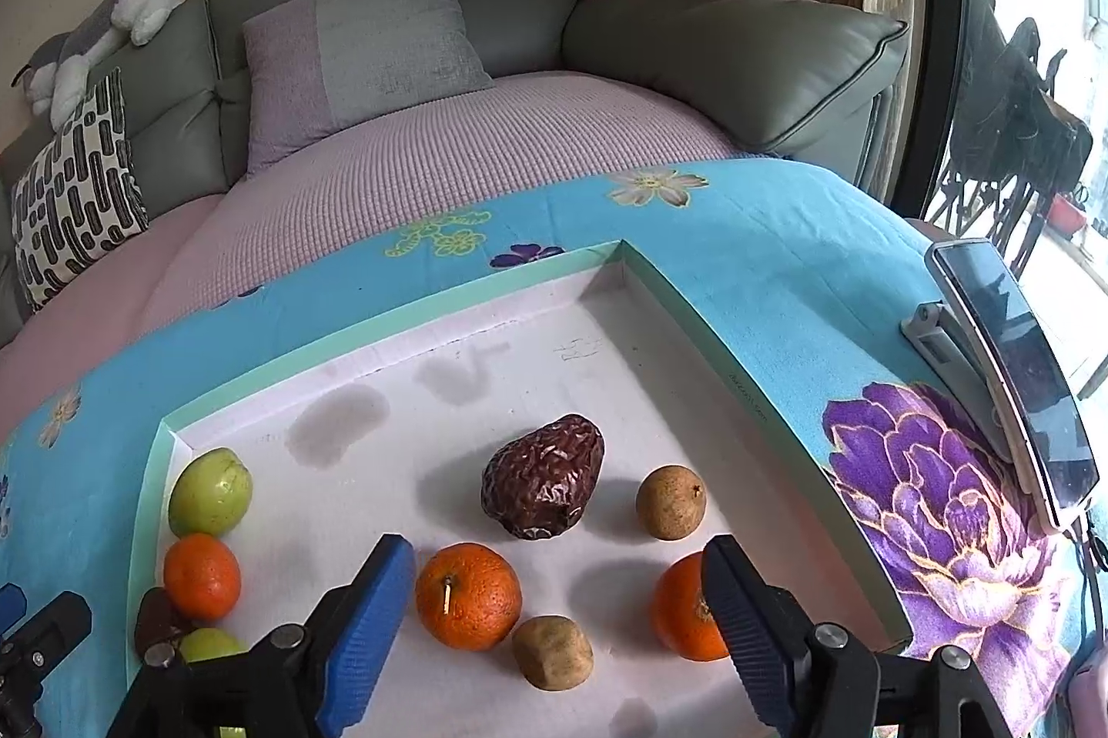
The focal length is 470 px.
Question: If x runs from the photo's left edge rightward, is the green fruit located at <212, 495>'s x minus the small brown fruit located at <670, 505>'s x positive?
Answer: no

Question: From the camera's viewpoint, on which side of the small brown fruit located at <670, 505> is the green fruit located at <212, 495> located: left or right?
Answer: left

